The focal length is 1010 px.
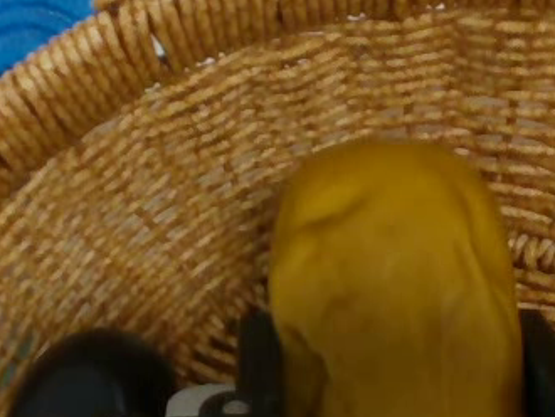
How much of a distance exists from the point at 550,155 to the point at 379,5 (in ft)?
0.174

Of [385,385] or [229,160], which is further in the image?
[229,160]

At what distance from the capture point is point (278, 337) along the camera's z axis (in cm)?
18.0

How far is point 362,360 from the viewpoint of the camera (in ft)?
0.564

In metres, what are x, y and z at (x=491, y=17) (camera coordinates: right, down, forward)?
(0.042, -0.037, 0.204)

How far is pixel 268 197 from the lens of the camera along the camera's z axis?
240 millimetres

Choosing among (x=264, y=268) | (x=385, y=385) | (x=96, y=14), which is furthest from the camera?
(x=264, y=268)

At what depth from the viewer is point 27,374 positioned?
22.4 centimetres

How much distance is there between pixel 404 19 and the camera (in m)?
0.207

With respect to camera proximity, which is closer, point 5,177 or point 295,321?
point 295,321

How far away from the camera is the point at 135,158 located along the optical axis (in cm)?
22.8

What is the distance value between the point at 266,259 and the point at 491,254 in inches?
2.97

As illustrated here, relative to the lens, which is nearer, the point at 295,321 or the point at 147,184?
the point at 295,321

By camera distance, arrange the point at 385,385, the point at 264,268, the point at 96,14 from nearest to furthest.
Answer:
the point at 385,385 < the point at 96,14 < the point at 264,268

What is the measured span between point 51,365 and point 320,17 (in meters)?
0.093

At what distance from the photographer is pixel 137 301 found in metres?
0.243

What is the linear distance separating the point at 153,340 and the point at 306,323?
77 mm

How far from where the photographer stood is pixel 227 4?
0.202 m

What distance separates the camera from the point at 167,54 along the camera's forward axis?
0.209m

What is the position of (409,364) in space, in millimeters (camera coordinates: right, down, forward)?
(22, 26, 170)

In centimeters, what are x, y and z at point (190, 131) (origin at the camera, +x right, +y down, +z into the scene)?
(-1.9, -1.7, 22.7)

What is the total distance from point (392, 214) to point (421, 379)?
29 millimetres

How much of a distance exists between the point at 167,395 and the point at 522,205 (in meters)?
0.090
